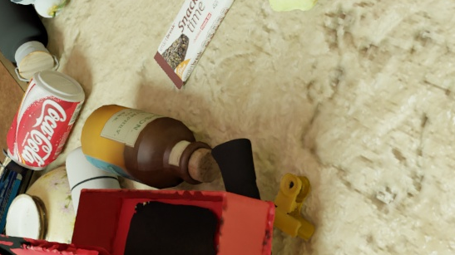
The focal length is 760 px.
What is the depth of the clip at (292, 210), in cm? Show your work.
Edge pixels: (293, 173), (293, 237)
Physical span ≈ 5.2 cm
Span in the image = 237 − 173 = 64 px
Depth = focal length × physical span ÷ span in the image = 760 × 5.2 ÷ 64 = 61.8 cm
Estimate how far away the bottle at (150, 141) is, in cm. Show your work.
Edge pixels: (82, 127), (219, 173)
Physical span ≈ 13.6 cm
Span in the image = √((219 − 82)² + (173 − 127)²) = 145 px
Depth = focal length × physical span ÷ span in the image = 760 × 13.6 ÷ 145 = 71.3 cm
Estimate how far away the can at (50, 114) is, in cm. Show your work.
Edge pixels: (64, 73), (24, 166)
Physical span ≈ 11.6 cm
Span in the image = √((64 − 24)² + (166 − 73)²) = 101 px
Depth = focal length × physical span ÷ span in the image = 760 × 11.6 ÷ 101 = 87.3 cm
